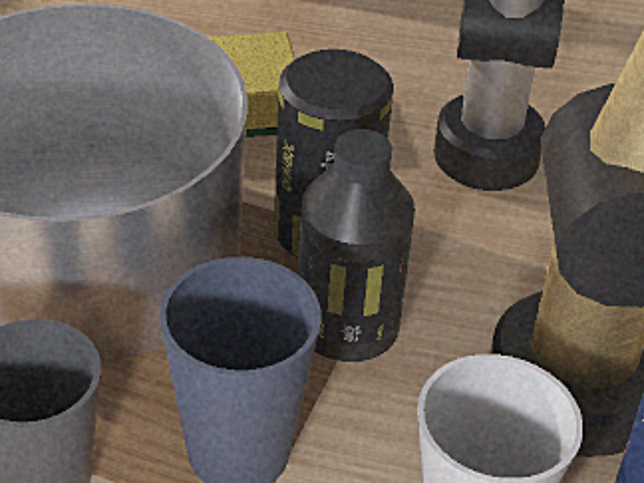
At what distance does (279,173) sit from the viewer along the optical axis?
0.809 metres

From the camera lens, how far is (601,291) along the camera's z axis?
2.176 feet

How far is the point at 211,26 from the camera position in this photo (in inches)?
40.08

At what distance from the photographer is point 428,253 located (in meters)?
0.851

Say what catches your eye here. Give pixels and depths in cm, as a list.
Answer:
- bottle (356,247): 71.8 cm
- cup (34,388): 70.0 cm

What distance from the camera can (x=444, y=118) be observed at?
2.935 feet

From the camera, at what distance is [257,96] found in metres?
0.901

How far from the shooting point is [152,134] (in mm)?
888

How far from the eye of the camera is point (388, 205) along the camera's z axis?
2.357 feet
